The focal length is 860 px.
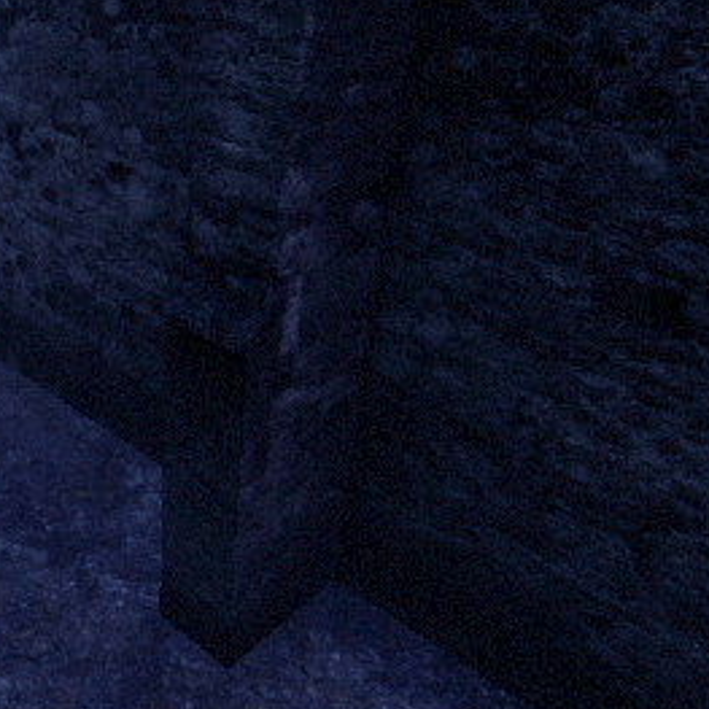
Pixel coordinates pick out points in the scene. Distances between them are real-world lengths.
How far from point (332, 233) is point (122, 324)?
2.84 metres

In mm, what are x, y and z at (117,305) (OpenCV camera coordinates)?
(-1968, -402, 6921)

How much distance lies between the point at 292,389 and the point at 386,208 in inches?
47.1

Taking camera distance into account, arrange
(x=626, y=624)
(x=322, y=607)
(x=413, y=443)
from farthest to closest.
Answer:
(x=322, y=607) > (x=413, y=443) > (x=626, y=624)

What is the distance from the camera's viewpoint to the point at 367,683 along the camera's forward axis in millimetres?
5755

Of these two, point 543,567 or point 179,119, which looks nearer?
point 543,567

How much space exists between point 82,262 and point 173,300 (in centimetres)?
266

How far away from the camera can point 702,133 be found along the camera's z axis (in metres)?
4.13

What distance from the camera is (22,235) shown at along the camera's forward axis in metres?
7.39

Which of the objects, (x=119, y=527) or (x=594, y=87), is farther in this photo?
(x=119, y=527)

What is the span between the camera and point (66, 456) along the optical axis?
23.4 ft

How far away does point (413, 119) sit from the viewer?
486 cm

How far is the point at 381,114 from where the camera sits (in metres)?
4.74

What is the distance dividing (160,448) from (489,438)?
3013 mm

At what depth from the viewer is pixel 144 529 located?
21.5 ft

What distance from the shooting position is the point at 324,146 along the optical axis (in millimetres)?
4405

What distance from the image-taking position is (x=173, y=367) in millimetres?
4930

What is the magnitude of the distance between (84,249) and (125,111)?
1.36 m

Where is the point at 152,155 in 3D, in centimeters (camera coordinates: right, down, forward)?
(-150, -148, 611)

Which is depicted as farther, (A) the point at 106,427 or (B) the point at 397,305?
(A) the point at 106,427

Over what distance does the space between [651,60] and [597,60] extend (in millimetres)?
234

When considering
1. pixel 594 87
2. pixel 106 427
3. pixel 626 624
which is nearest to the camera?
pixel 594 87

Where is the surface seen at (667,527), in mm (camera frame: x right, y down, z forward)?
(1496, 811, 4927)
